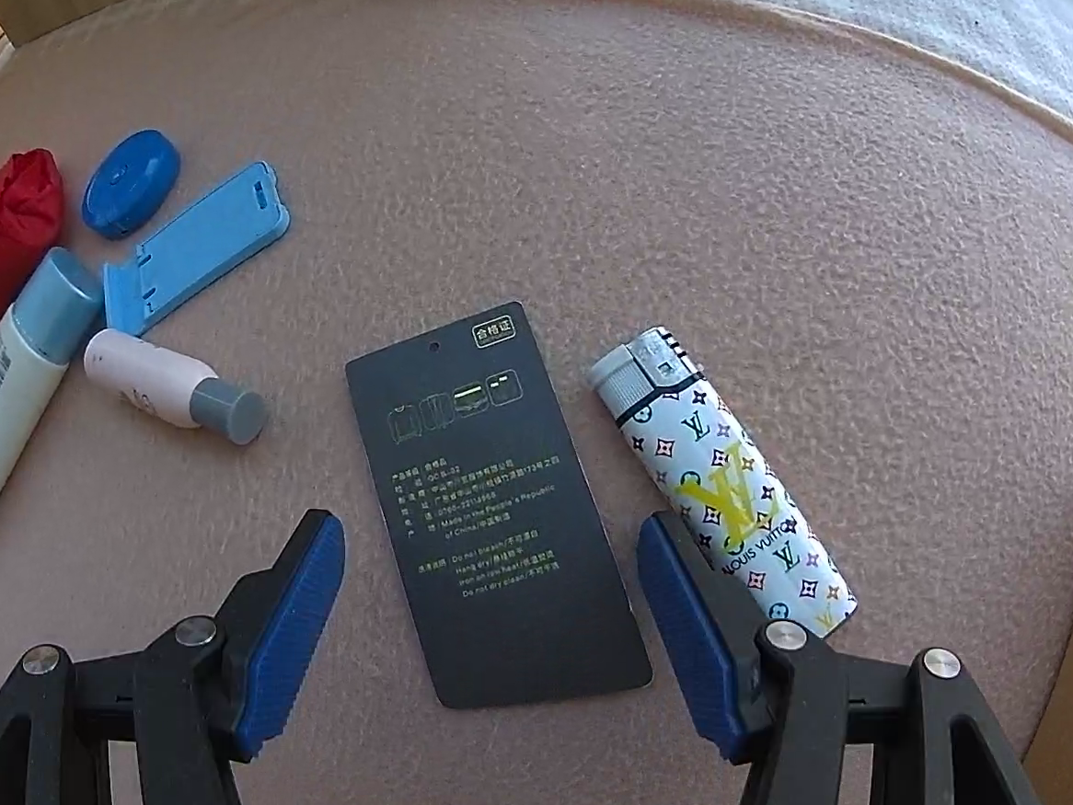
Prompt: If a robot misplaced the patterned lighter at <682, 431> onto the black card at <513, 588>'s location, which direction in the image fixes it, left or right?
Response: Right

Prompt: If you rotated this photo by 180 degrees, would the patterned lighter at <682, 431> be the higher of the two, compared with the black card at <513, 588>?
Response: No

